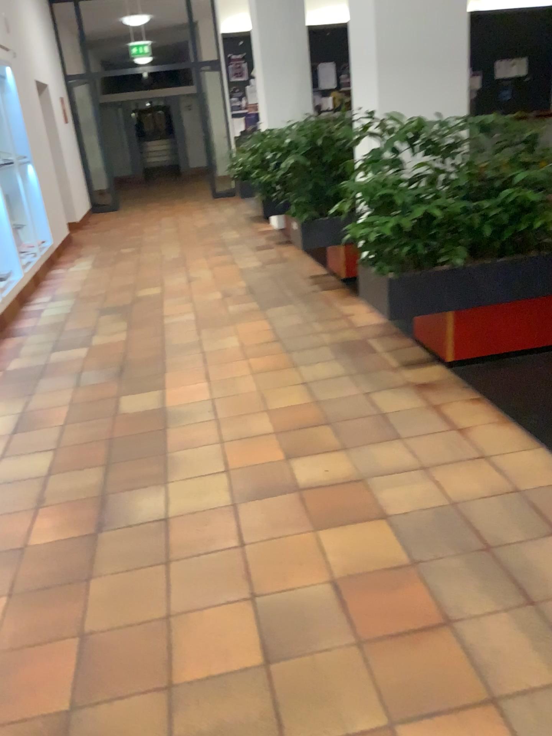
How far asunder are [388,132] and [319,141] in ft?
5.07

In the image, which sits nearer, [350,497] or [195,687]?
[195,687]

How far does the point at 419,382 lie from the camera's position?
3.08 metres

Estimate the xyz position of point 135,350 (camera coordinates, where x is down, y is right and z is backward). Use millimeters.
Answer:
(-60, -910, -3994)

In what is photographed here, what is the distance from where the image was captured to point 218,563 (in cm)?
198

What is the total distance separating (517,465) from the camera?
2.29m

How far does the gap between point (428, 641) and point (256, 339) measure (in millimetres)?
2544

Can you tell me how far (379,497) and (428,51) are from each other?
2.69 metres

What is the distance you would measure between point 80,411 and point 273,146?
2694mm

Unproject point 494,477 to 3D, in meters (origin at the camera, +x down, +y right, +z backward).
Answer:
(0.43, 0.81, -2.24)

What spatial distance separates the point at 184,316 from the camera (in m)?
4.57

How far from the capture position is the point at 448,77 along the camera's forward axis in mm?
3621

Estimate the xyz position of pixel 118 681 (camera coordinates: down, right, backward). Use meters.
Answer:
(0.84, -0.41, -1.60)

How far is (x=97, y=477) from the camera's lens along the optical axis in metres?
2.57

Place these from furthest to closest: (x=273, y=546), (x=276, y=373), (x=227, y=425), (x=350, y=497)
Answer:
(x=276, y=373)
(x=227, y=425)
(x=350, y=497)
(x=273, y=546)

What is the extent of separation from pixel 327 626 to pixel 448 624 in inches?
12.8

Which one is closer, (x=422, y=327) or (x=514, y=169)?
(x=514, y=169)

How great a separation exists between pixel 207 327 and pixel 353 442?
194 centimetres

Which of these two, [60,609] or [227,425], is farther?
[227,425]

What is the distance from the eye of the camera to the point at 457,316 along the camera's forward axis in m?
3.15

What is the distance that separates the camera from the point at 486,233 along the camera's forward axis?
2.92m

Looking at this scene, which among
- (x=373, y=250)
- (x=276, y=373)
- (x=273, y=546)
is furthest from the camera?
(x=276, y=373)

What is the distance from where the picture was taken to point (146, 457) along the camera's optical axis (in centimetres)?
267
